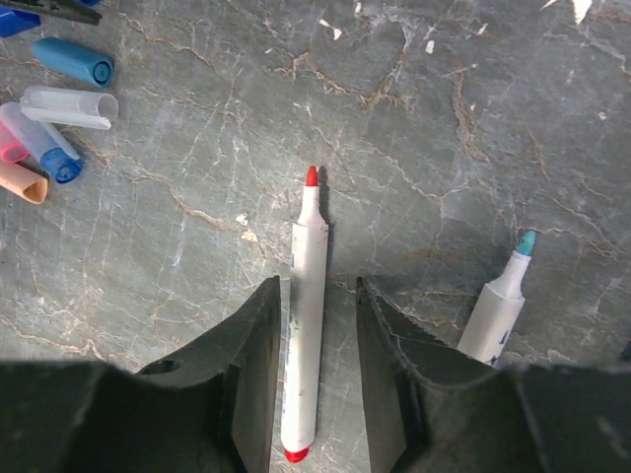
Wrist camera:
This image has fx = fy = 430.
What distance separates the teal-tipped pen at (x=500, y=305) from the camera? The camera is 133 mm from the teal-tipped pen at (x=500, y=305).
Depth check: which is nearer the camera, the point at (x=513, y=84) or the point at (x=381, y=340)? The point at (x=381, y=340), by the look of it.
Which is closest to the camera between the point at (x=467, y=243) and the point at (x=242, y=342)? The closer one is the point at (x=242, y=342).
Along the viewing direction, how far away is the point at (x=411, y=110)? Around 139 mm.
